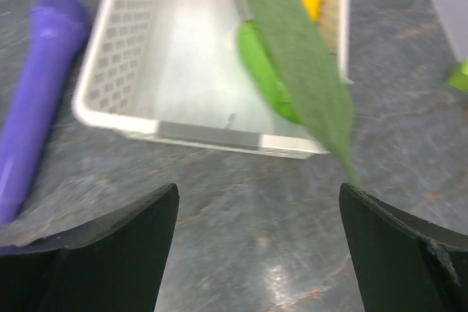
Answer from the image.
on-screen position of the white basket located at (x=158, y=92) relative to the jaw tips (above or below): above
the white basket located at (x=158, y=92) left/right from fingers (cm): 11 left
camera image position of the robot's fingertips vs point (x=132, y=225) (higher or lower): higher
